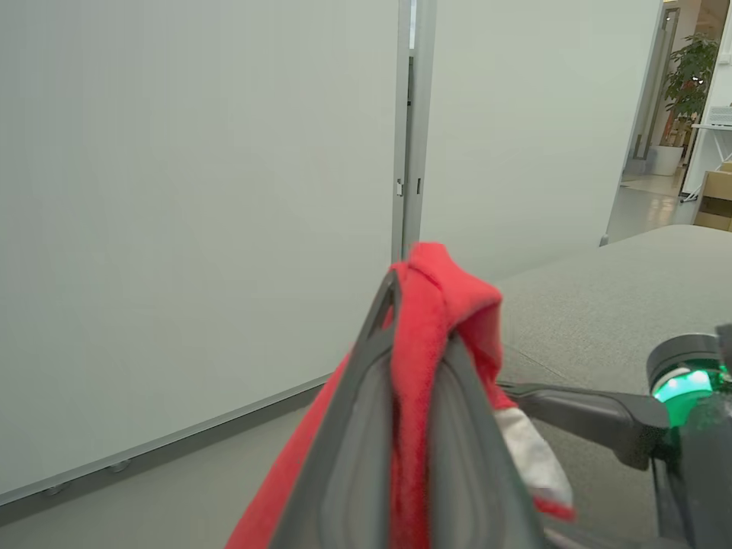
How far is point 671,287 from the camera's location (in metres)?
0.60

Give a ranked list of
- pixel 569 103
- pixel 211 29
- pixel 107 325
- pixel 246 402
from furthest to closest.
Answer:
pixel 569 103 > pixel 246 402 > pixel 107 325 > pixel 211 29

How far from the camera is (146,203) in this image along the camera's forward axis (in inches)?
21.61

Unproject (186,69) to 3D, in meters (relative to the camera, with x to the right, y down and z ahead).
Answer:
(-0.243, -0.279, 0.512)

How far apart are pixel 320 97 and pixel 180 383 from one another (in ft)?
1.79

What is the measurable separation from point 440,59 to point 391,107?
0.15 metres

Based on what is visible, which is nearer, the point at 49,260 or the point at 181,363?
the point at 49,260

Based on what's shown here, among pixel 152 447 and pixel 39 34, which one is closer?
pixel 39 34

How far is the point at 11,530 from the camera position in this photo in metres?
0.60

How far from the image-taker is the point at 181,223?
583 millimetres

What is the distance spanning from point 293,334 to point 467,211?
0.51 meters

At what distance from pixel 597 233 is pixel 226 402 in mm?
1321

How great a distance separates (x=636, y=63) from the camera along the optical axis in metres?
1.07

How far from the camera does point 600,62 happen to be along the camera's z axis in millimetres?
980

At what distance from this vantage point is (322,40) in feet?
1.95

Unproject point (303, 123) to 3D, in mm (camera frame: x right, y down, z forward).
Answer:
(-103, -254, 625)

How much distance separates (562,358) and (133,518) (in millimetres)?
711

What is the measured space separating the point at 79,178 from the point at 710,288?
39.06 inches

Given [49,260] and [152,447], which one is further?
[152,447]

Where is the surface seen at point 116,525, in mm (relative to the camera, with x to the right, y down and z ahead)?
(-396, 400, 614)

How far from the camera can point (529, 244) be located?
1104 mm

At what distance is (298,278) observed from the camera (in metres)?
0.72

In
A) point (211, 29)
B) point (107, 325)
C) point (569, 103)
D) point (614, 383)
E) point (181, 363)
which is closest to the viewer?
point (614, 383)
